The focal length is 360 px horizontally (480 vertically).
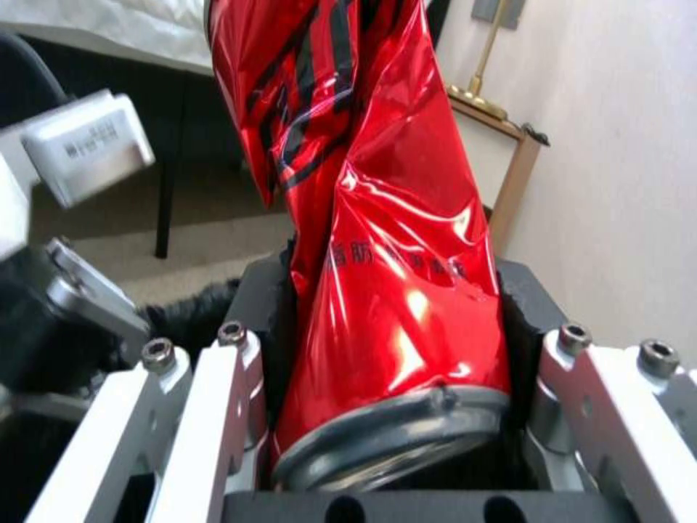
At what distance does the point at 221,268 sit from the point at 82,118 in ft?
2.348

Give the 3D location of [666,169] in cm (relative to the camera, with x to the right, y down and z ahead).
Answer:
(91.8, -20.3, 101.7)

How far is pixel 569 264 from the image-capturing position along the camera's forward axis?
1.163m

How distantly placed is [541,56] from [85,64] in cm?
125.8

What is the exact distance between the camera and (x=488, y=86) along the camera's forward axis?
4.166 feet

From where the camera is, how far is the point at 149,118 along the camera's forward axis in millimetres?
638

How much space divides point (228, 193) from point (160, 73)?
21.39 inches

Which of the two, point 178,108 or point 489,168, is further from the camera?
point 489,168

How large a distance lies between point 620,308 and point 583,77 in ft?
1.833

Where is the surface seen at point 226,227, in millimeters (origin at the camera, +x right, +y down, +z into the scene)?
(-347, -73, 987)

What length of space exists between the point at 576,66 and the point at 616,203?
351 millimetres

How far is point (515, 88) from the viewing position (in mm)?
1221

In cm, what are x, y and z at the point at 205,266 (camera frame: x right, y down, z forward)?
(-33.8, 0.8, 82.1)

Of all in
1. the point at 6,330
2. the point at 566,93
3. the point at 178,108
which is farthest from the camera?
the point at 566,93

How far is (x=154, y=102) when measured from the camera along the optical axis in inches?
24.76

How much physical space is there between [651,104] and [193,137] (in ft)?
4.103

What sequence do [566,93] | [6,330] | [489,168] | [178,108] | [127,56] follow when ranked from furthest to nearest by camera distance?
[566,93] > [489,168] > [178,108] > [127,56] > [6,330]

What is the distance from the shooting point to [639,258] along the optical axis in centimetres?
106.2

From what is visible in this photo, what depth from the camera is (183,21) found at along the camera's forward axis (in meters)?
0.563

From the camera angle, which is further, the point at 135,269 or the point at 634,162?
the point at 634,162

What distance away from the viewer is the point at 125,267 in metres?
0.719

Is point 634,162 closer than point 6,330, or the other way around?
point 6,330

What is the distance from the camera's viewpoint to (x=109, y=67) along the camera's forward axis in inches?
21.87
